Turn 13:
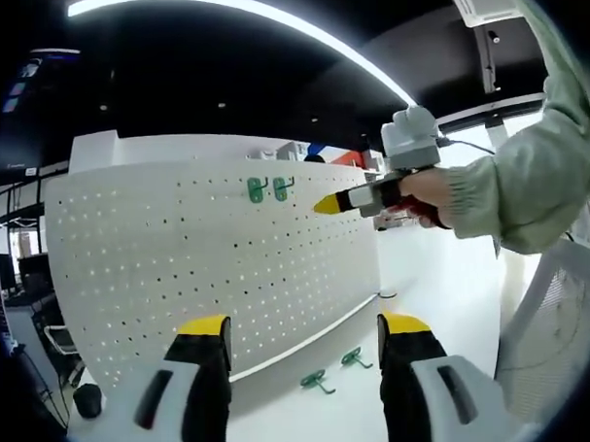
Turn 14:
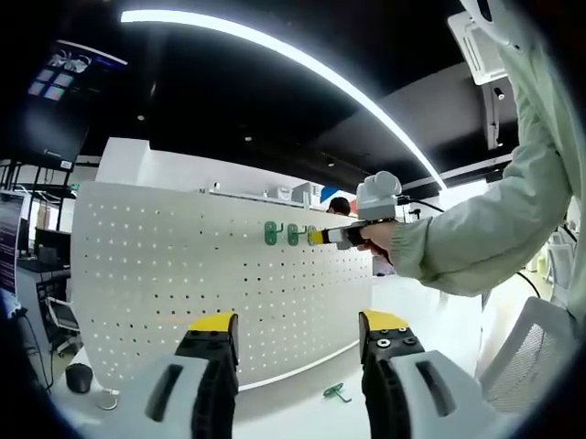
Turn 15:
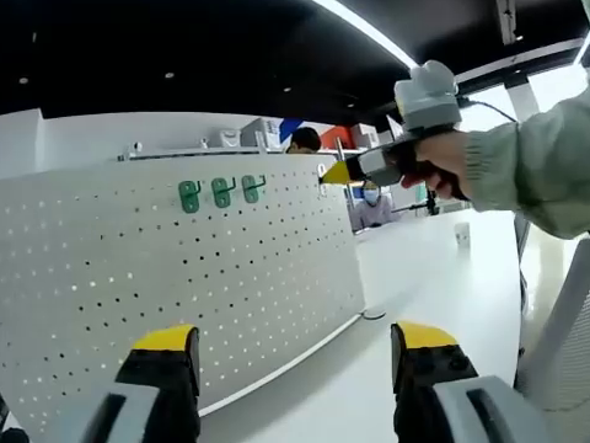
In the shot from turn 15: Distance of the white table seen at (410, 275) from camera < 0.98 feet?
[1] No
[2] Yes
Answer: 1
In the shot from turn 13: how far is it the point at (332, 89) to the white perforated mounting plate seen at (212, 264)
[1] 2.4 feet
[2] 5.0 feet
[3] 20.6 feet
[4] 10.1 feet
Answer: 4
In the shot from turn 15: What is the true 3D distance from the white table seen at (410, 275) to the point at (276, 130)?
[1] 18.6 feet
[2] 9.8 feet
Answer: 2
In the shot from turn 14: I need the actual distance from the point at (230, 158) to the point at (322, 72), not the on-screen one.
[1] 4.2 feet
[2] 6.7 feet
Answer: 2
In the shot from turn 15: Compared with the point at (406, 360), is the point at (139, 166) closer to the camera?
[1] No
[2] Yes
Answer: 1
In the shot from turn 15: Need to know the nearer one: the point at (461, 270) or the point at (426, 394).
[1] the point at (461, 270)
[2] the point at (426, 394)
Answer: 2
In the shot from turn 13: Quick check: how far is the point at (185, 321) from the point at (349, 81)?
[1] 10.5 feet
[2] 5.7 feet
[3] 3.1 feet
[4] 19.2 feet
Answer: 1
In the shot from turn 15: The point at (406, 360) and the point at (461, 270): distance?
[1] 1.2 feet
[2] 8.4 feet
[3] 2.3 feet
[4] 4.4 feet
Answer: 3
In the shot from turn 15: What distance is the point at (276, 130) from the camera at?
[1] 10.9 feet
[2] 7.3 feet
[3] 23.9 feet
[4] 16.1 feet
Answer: 1
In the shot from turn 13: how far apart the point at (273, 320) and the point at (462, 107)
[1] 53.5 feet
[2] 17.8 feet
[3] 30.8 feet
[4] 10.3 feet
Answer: 2
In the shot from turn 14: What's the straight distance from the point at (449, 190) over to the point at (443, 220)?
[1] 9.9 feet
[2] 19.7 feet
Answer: 2
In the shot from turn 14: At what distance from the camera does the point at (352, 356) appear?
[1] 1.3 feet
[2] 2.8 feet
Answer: 1
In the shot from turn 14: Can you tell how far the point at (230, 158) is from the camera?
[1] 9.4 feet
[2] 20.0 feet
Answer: 1
